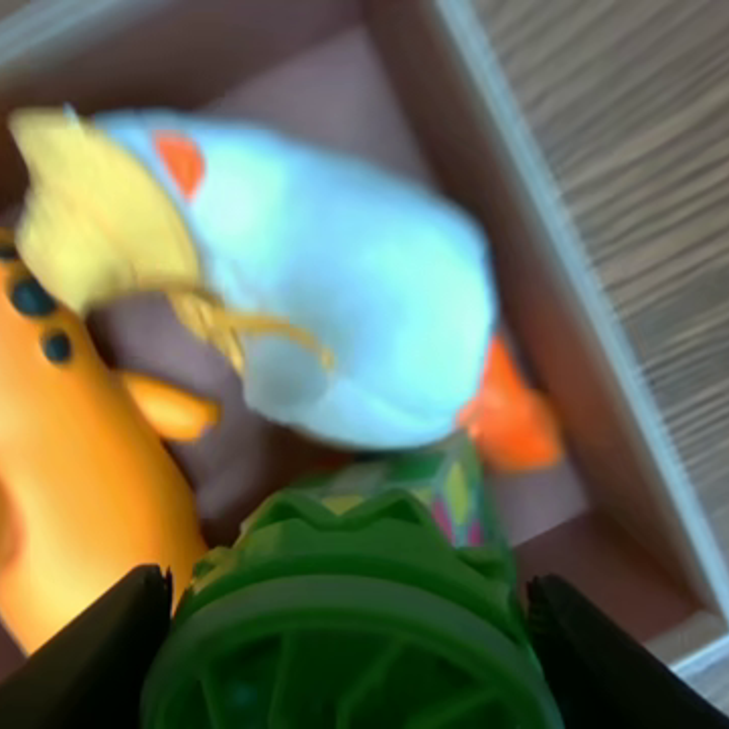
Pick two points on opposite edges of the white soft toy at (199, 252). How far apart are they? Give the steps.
Actual size ≈ 13.8 cm
Opposite edges: (29, 196), (506, 355)
Size in pixels = √((506 − 29)² + (355 − 196)²) = 503 px
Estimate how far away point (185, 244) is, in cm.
16.0
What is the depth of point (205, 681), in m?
0.070
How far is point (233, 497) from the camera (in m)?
0.235
